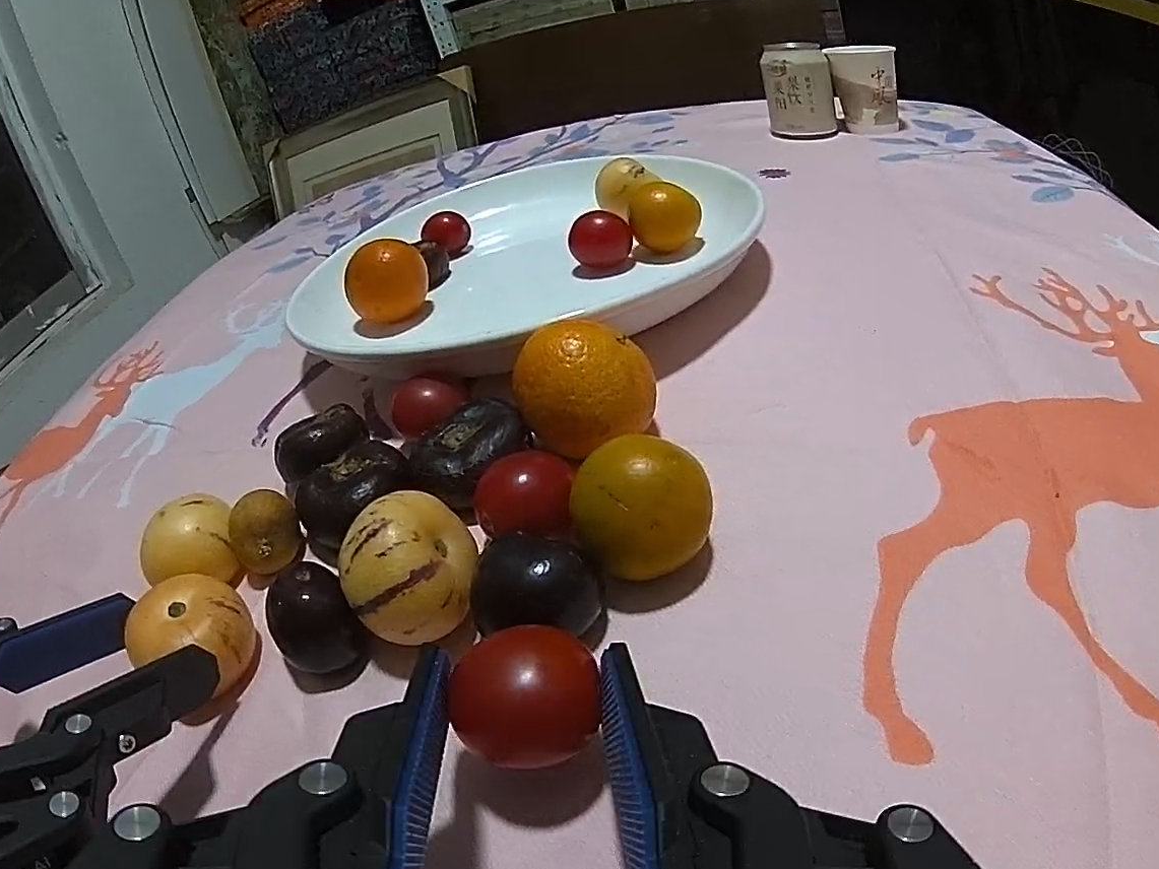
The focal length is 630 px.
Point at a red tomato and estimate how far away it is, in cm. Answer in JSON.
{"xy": [523, 694], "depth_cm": 11.2}
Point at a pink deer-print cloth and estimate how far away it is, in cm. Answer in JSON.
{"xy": [978, 623], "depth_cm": 12.3}
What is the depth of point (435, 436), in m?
0.211
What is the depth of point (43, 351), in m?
1.074
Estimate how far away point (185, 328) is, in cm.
46.0
